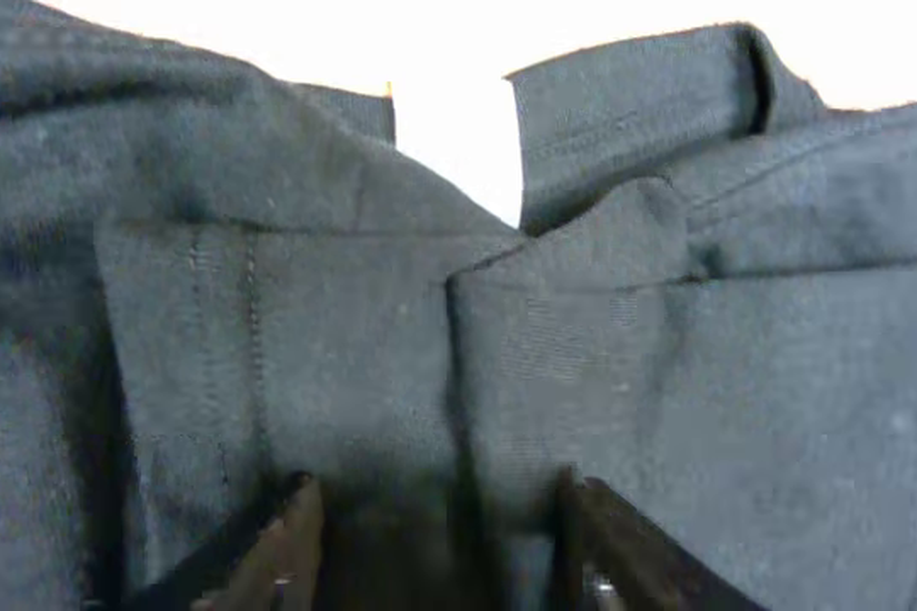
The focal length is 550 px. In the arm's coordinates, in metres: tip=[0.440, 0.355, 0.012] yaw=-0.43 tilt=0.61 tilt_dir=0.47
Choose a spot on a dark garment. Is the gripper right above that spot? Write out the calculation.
Dark garment: pixel (226, 308)
Where the gripper would land: (440, 505)
Gap right in the image ≈ -0.035 m
Gap up in the image ≈ 0.033 m
Image right, in the arm's axes = (cos(yaw), sin(yaw)) = (cos(-0.43), sin(-0.43)) = (0.909, -0.417)
Image up, in the arm's axes = (-sin(yaw), cos(yaw)) = (0.417, 0.909)
Move = gap right × image right + gap up × image up = -0.035 × (0.909, -0.417) + 0.033 × (0.417, 0.909) = (-0.018, 0.045) m
Goal = tip + move = (0.440, 0.355) + (-0.018, 0.045) = (0.422, 0.400) m
Distance to move = √((-0.018)² + 0.045²) = 0.048 m
Lined up (within 0.02 m)? 0.048 ≥ 0.02, so no
